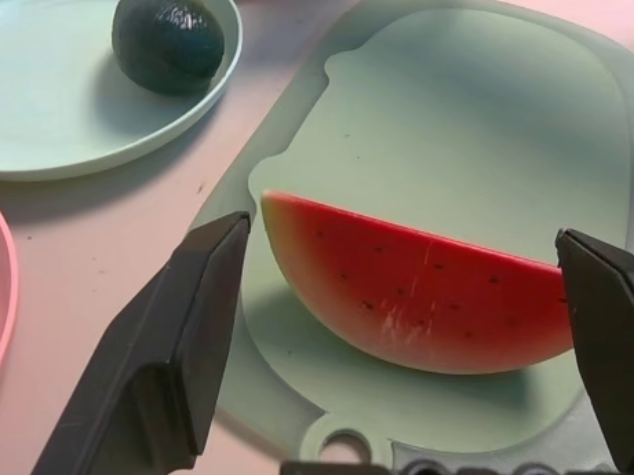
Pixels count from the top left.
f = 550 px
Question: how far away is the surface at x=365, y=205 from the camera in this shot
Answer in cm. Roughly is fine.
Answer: 27cm

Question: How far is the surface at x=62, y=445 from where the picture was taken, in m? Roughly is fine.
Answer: 0.07m

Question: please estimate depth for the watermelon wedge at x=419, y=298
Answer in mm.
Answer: 182mm

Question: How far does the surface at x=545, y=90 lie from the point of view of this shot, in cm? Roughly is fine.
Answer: 32cm

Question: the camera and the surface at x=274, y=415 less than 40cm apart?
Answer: yep

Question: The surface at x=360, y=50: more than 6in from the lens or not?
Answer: yep

